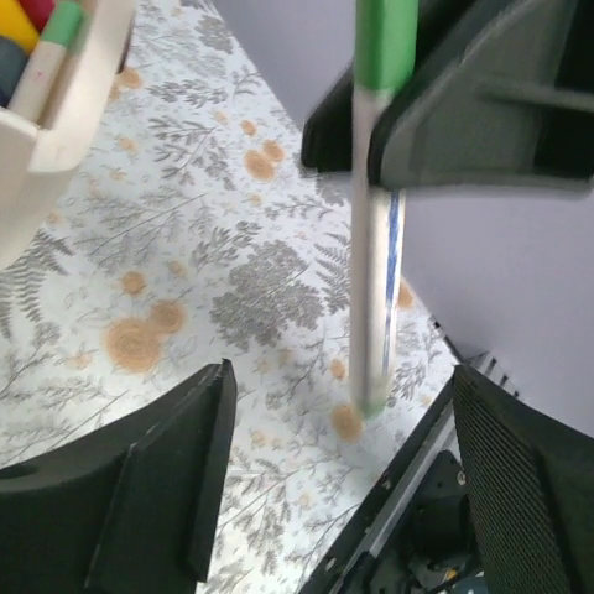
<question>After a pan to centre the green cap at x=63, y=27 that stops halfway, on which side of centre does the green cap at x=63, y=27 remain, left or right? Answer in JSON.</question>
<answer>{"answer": "left"}</answer>
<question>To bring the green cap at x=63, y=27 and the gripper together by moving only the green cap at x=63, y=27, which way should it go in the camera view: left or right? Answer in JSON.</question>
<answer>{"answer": "right"}</answer>
